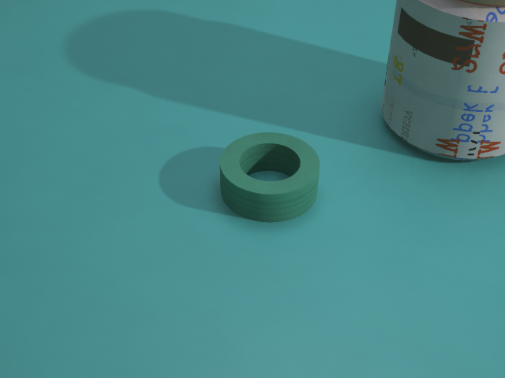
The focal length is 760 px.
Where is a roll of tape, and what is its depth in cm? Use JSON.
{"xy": [269, 194], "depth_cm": 37.8}
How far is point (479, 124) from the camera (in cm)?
40.7
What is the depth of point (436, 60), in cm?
39.2
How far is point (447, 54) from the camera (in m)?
0.387
